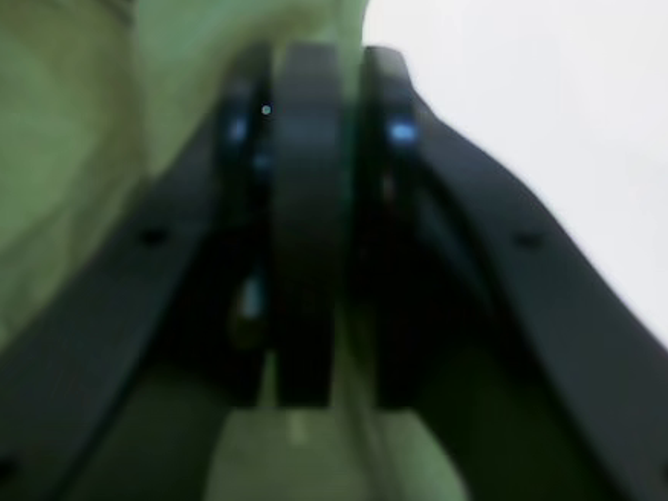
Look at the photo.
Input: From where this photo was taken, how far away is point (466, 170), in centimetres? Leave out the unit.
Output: 9.3
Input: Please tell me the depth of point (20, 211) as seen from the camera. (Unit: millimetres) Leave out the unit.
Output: 179
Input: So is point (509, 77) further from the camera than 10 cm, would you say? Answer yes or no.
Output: Yes
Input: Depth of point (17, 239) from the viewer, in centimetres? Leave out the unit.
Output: 17.9
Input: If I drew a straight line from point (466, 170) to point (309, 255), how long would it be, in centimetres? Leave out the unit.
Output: 2.0
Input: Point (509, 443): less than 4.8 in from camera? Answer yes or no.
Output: Yes
